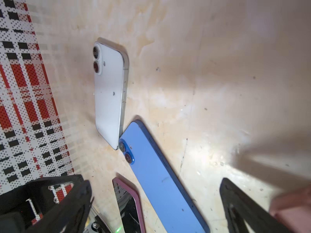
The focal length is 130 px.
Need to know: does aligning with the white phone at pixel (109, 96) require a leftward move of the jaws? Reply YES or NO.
YES.
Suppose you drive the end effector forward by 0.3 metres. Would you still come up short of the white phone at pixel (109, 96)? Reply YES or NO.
NO.
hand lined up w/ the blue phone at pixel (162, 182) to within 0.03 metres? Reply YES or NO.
NO.
